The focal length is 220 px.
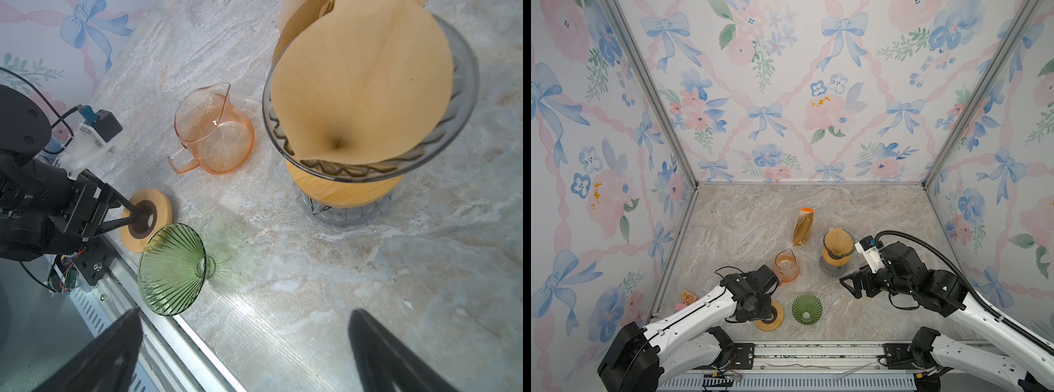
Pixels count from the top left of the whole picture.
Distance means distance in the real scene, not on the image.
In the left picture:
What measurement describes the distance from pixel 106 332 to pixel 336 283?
0.805 feet

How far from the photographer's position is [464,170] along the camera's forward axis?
10.07 inches

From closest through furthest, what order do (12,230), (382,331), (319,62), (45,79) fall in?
(382,331) < (319,62) < (12,230) < (45,79)

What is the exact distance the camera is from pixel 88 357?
5.8 cm

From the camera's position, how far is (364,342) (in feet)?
0.289

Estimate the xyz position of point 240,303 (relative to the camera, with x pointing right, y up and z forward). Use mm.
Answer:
(-29, -134, 291)

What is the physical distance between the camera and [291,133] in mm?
132

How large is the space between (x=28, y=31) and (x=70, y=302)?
1.772 feet

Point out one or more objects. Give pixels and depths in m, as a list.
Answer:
- dripper (356, 167): 0.122 m

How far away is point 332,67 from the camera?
0.517 ft

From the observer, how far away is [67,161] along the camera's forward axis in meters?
0.264

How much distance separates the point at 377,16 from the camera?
136 millimetres

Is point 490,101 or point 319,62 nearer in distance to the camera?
point 319,62

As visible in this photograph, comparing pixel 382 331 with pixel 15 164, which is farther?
pixel 15 164

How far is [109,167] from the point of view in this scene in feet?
1.444

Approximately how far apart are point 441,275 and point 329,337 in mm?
131

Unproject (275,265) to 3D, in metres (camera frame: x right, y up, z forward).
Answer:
(0.017, -0.086, 0.290)

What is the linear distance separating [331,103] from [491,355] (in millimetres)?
256
